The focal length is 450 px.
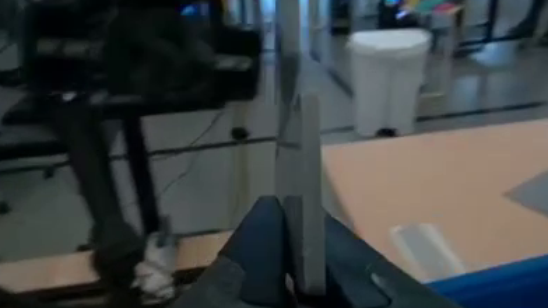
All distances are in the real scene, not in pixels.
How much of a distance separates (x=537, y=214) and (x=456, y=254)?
23.0 centimetres

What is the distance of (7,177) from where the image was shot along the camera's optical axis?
2.615 metres

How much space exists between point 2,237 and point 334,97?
2.476 meters

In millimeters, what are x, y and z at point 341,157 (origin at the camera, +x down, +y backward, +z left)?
(8, -1190, -173)

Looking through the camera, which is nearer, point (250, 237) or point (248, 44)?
point (250, 237)

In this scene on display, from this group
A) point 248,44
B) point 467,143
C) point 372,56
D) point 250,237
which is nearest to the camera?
point 250,237

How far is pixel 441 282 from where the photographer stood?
0.541 meters

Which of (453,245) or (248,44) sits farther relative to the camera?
(453,245)

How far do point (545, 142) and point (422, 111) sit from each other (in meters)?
2.138

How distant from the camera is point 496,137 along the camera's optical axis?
126.3cm

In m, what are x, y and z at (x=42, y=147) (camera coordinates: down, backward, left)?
(-0.015, -1.050, 0.555)

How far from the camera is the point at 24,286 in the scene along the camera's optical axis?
0.836 meters

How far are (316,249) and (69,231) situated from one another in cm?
231.8

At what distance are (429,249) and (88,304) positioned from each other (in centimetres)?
63.2

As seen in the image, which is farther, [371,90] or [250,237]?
[371,90]

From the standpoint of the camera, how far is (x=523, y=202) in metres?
1.006

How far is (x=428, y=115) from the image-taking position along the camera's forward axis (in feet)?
10.714

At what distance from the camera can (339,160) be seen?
1175 millimetres

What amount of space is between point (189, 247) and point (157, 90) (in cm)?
66.8

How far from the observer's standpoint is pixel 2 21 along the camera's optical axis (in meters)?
3.853

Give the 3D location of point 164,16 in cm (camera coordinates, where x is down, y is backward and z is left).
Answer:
(-11.1, -35.7, 8.9)

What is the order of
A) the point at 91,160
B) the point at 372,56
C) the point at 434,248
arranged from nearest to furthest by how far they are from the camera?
the point at 91,160 < the point at 434,248 < the point at 372,56

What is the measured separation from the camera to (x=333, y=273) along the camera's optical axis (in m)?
0.071
